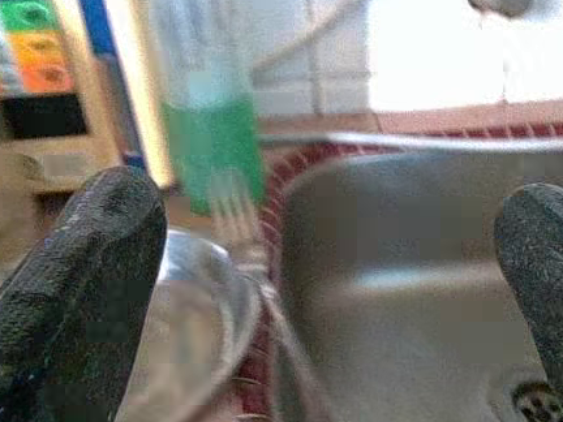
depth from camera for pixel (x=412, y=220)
48.4 cm
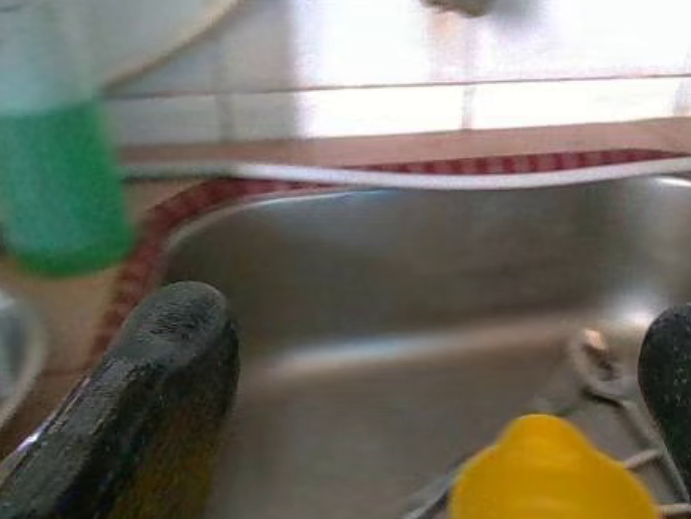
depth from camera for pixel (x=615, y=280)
48.1 cm
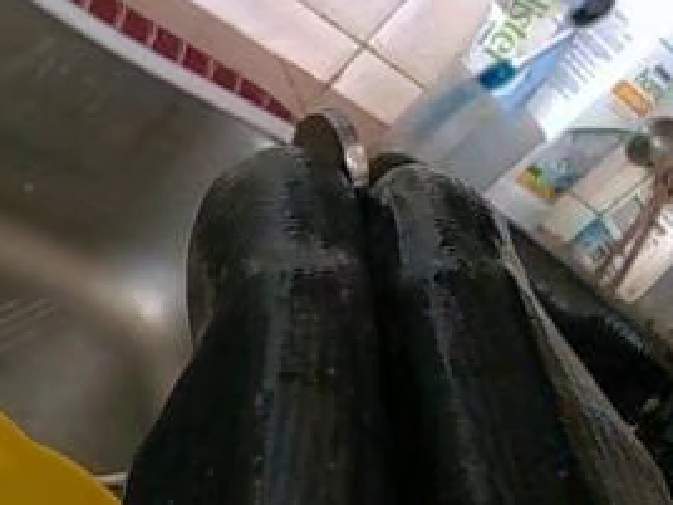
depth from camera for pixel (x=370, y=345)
6.9 cm
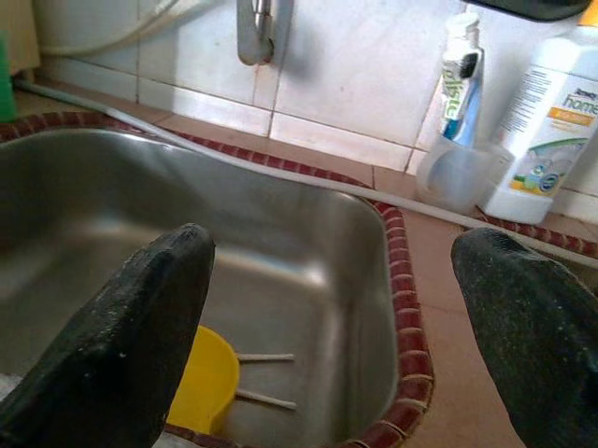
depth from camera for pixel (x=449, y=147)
38.6 cm
